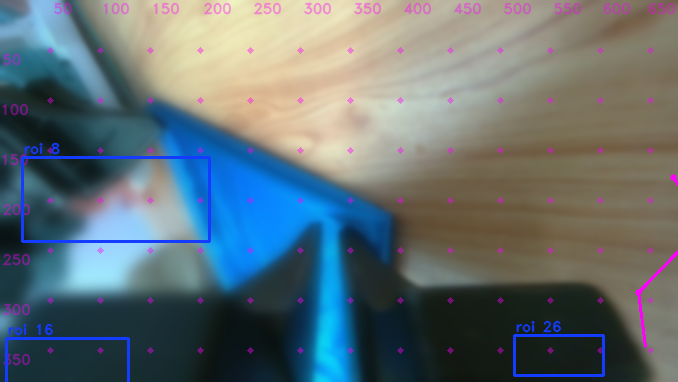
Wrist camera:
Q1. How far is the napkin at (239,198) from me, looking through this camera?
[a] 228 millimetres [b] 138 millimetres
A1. a

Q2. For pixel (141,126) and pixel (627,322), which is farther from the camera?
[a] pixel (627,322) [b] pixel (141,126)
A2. b

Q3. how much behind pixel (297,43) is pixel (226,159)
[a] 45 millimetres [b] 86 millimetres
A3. b

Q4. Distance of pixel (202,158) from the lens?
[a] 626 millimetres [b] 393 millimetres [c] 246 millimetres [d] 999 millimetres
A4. c

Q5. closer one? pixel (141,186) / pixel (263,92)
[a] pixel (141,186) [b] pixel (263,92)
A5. b

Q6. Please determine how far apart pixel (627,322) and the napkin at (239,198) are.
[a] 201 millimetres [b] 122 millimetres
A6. a

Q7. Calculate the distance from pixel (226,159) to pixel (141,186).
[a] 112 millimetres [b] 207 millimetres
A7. b

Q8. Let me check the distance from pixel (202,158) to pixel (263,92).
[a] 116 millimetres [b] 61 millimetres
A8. a

